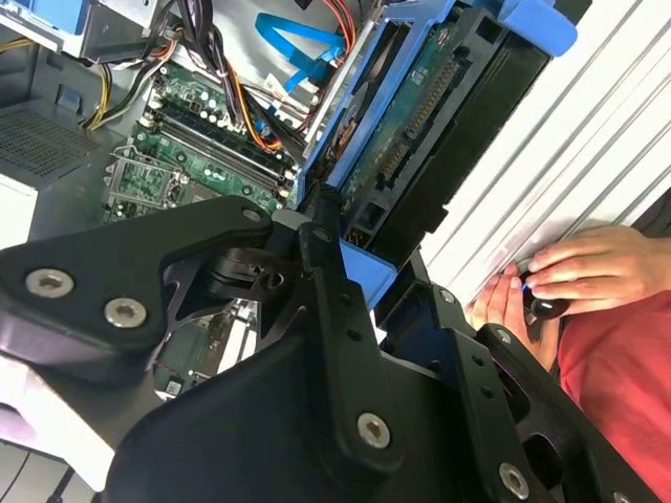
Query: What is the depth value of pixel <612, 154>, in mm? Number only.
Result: 449
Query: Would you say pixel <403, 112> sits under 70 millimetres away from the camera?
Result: No
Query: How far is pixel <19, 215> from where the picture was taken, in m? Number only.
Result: 0.311
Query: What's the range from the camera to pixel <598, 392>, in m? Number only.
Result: 0.711
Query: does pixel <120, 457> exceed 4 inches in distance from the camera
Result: No
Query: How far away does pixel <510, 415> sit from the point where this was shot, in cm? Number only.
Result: 8.3
